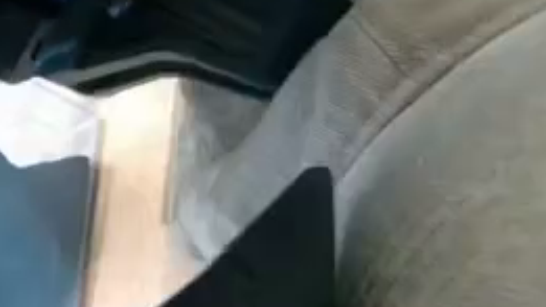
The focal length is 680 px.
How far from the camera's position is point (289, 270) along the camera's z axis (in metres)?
0.07

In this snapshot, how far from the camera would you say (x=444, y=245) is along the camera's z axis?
0.09 metres

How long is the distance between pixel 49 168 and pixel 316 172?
295 millimetres

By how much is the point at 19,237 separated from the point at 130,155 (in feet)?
0.22

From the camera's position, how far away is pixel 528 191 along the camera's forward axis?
0.08m

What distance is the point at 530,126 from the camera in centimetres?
9.0

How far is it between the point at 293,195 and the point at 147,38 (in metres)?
0.07

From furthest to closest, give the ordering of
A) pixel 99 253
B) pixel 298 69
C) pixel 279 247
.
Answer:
pixel 99 253
pixel 298 69
pixel 279 247

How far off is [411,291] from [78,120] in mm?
337

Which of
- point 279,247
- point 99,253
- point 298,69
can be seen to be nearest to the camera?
point 279,247

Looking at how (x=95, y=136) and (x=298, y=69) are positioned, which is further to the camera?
(x=95, y=136)

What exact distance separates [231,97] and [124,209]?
202 millimetres

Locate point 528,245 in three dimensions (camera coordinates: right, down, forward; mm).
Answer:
(29, 11, 77)

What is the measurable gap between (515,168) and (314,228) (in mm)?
27

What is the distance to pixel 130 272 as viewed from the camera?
0.34 m

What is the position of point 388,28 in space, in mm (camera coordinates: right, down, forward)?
(24, -26, 139)

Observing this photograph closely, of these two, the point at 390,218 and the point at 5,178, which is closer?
the point at 390,218

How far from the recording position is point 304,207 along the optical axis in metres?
0.09

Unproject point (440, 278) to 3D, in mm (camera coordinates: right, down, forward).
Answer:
(20, 15, 83)

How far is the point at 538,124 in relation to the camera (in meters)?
0.09

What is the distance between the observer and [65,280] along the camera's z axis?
13.75 inches

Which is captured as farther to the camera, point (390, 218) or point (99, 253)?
point (99, 253)

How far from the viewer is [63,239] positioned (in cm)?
35.5
